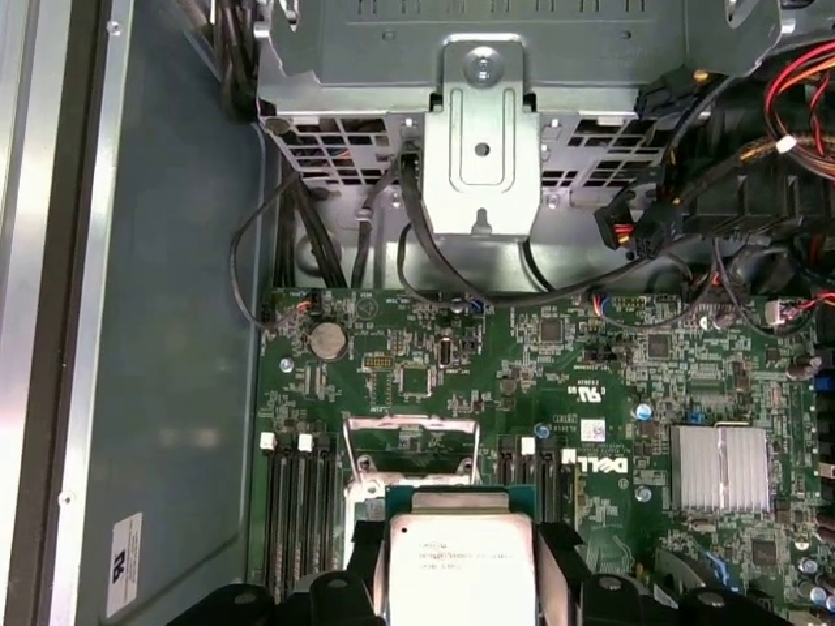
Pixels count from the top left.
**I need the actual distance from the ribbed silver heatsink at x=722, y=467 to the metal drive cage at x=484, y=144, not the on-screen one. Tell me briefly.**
approx 8.0 inches

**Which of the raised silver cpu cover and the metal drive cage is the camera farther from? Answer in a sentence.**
It's the raised silver cpu cover.

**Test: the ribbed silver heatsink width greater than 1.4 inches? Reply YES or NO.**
YES.

